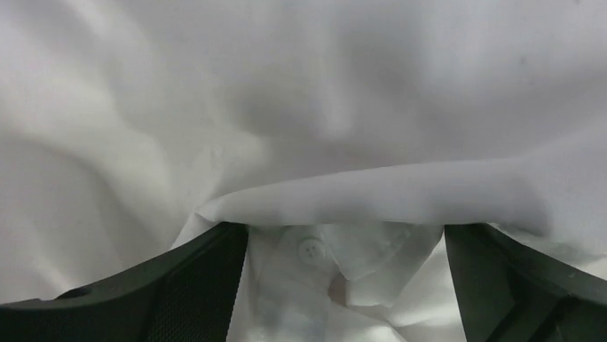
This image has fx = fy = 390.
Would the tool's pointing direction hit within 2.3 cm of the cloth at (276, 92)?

no

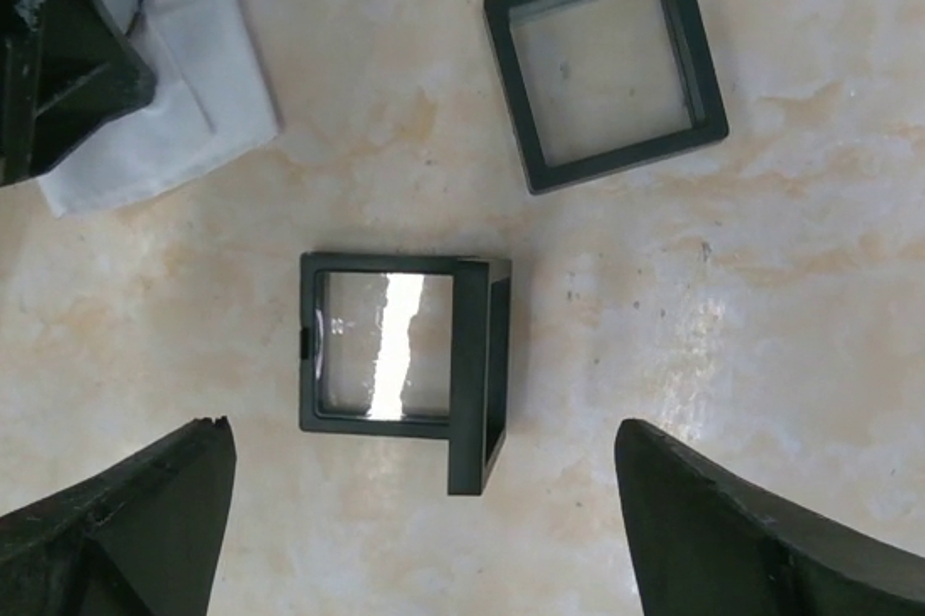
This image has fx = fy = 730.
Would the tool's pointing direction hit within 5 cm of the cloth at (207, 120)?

no

